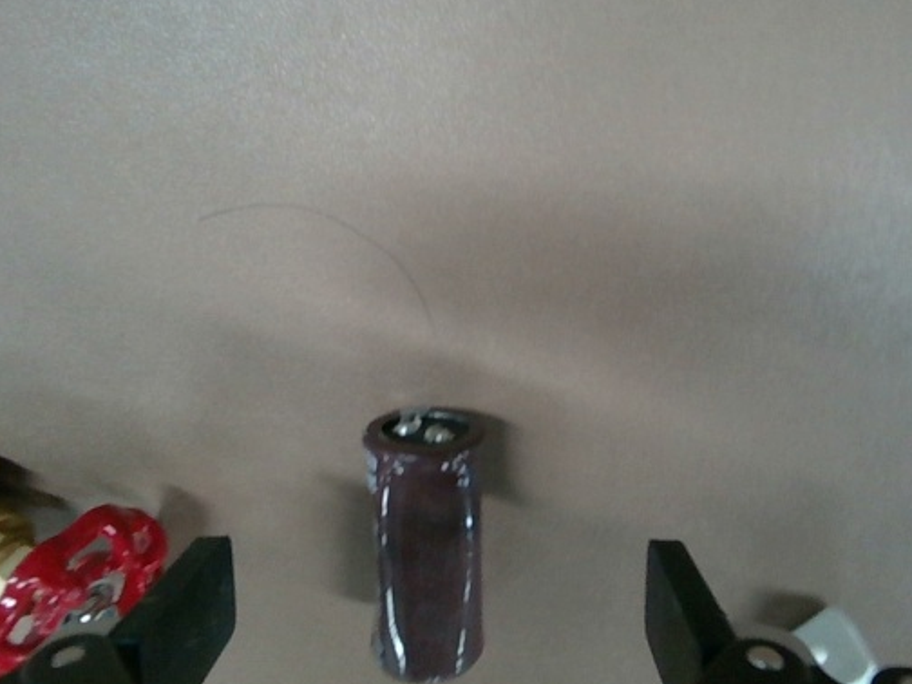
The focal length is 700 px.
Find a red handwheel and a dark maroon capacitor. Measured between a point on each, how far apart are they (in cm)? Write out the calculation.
Red handwheel: pixel (47, 578), depth ≈ 15.5 cm
Dark maroon capacitor: pixel (427, 551), depth ≈ 16.3 cm
Difference in the image plane ≈ 8.4 cm
Depth difference = 16.3 − 15.5 = 0.8 cm
Straight-line distance = √(difference in the image plane² + depth difference²) = √(8.4² + 0.8²) = 8.4 cm
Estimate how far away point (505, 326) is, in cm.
17.8
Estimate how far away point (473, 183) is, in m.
0.17
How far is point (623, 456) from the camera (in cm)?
18.4
